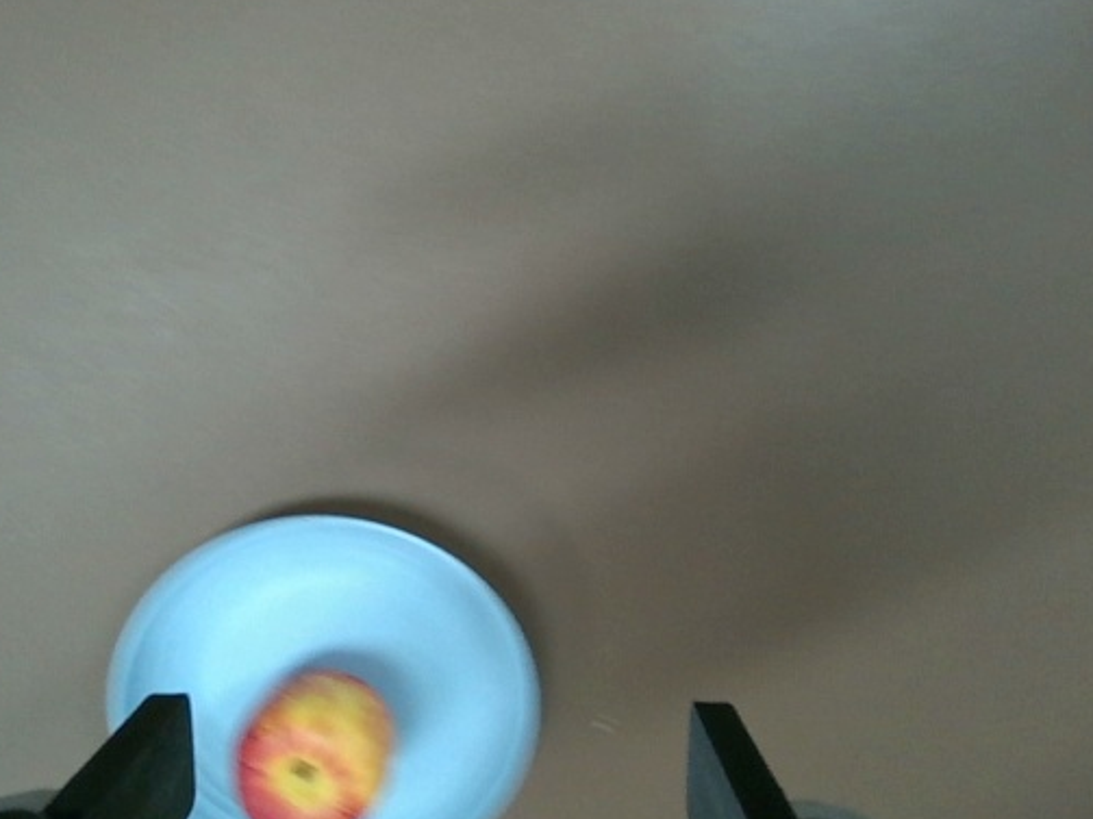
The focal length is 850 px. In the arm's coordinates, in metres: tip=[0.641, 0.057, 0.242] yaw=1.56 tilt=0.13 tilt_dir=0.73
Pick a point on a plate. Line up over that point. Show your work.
Plate: pixel (424, 620)
Going straight down, the gripper lands at: (430, 470)
Error right in the picture ≈ -0.005 m
Error up in the picture ≈ -0.076 m
Picture right, in the arm's axes = (cos(yaw), sin(yaw)) = (cos(1.56), sin(1.56)) = (0.011, 1.000)
Picture up, in the arm's axes = (-sin(yaw), cos(yaw)) = (-1.000, 0.011)
Move = error right × picture right + error up × picture up = -0.005 × (0.011, 1.000) + (-0.076) × (-1.000, 0.011) = (0.076, -0.006) m
New position = tip + move = (0.641, 0.057) + (0.076, -0.006) = (0.717, 0.051) m
Distance to move = √(0.076² + (-0.006)²) = 0.076 m
Lined up before the move (within 0.02 m)? 0.076 ≥ 0.02, so no
